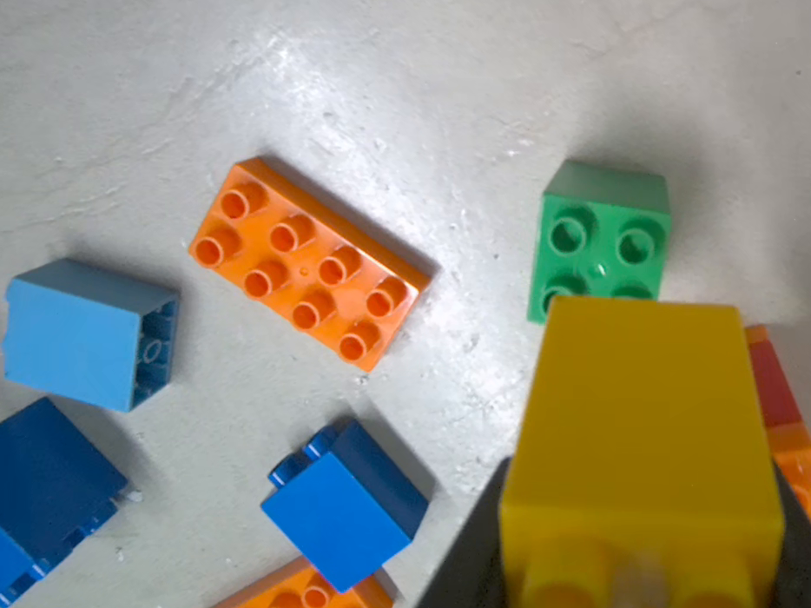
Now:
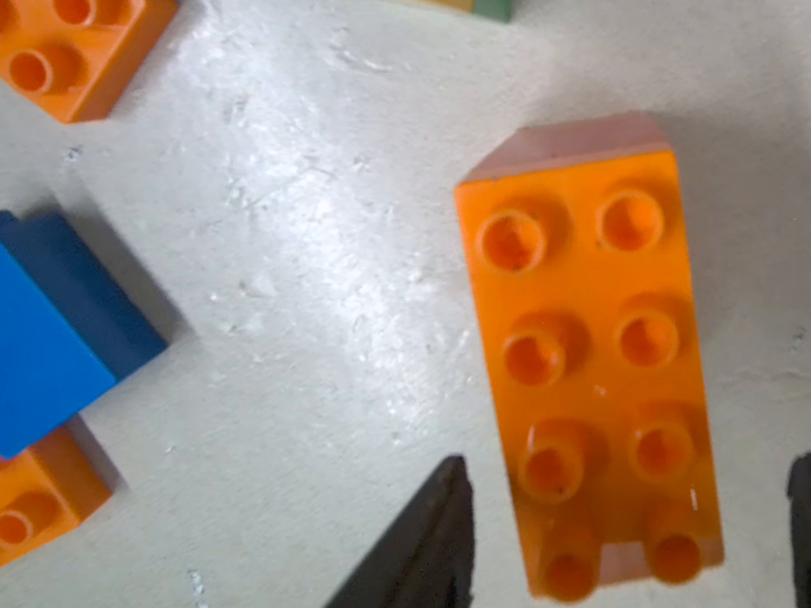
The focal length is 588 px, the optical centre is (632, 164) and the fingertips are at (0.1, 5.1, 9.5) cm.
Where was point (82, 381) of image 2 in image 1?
[385, 541]
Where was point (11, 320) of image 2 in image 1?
[344, 506]
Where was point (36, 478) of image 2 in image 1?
[355, 601]
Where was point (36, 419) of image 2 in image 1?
[357, 569]
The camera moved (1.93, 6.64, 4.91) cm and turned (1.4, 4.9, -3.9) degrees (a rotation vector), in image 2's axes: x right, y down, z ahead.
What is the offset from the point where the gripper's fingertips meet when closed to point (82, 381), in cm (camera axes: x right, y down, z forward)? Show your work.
Same point in image 1: (385, 541)
Lens distortion: small
Without the rotation = (385, 541) rotated by (-1.4, -4.9, 3.9) degrees = (291, 558)
Disparity in x = 291 - 82 = 209 px
Pixels from centre = 291 - 632 = -341 px
Depth = (focal length · move right - pixels from centre · move ahead) / disparity = (588 · 1.93 - (-341) · 4.91) / 209 = (1134.84 - (-1674.31)) / 209 = 2809.15 / 209 = 13.4 cm
Right of the camera ≈ -12.6 cm
Down from the camera ≈ 4.6 cm
Offset = (right, down, depth) - fingertips = (-12.6, 4.6, 13.4) - (0.1, 5.1, 9.5) = (-12.7, -0.5, 3.9) cm
Would closing now pinch that exact spot? no
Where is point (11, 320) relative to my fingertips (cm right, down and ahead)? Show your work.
Same point in image 1: (344, 506)
Lens distortion: small
Without the rotation = (344, 506) rotated by (-1.4, -4.9, 3.9) degrees = (249, 520)
Disparity in x = 249 - 11 = 238 px
Pixels from centre = 249 - 632 = -383 px
Depth = (focal length · move right - pixels from centre · move ahead) / disparity = (588 · 1.93 - (-383) · 4.91) / 238 = (1134.84 - (-1880.53)) / 238 = 3015.37 / 238 = 12.7 cm
Right of the camera ≈ -13.5 cm
Down from the camera ≈ 3.1 cm
Offset = (right, down, depth) - fingertips = (-13.5, 3.1, 12.7) - (0.1, 5.1, 9.5) = (-13.6, -2.0, 3.2) cm
Would closing now pinch that exact spot? no
